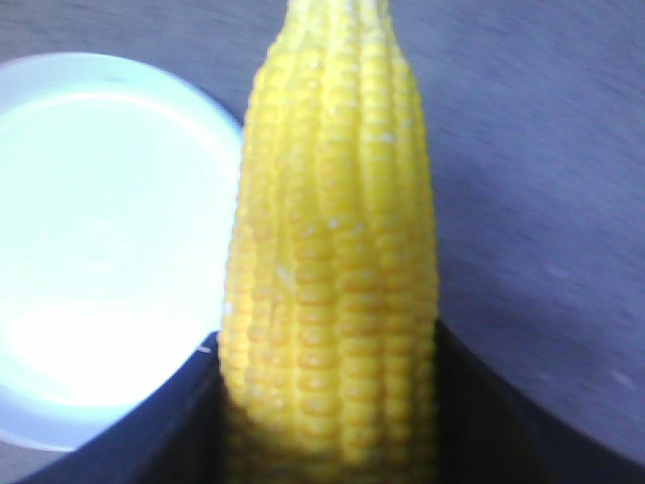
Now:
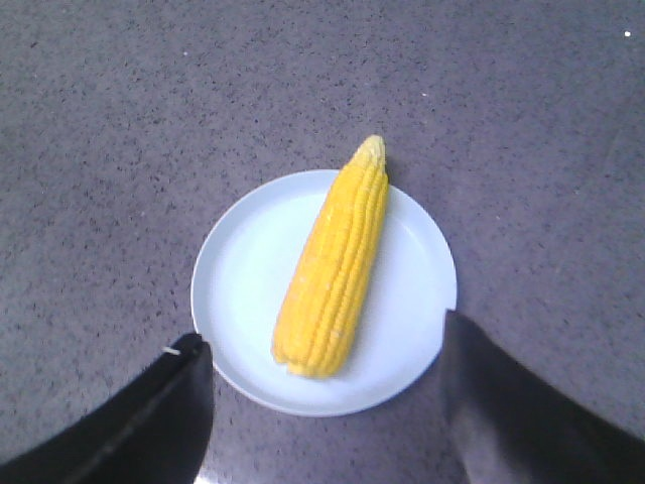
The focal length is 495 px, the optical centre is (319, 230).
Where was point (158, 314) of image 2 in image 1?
out of view
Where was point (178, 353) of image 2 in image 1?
on the gripper
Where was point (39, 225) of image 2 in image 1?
out of view
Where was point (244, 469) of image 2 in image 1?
out of view
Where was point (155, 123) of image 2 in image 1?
out of view
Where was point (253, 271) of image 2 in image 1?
out of view
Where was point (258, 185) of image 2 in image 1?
out of view
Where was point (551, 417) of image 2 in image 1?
on the gripper
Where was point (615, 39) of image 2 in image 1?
out of view
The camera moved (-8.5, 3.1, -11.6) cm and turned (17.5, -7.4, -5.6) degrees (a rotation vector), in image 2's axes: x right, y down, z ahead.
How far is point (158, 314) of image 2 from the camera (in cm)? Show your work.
In image 1: out of view, so can't triangulate
Estimated depth ≈ 36.2 cm
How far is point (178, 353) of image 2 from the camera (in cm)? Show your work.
In image 1: it moves with the camera, so can't triangulate
Estimated depth ≈ 10.0 cm
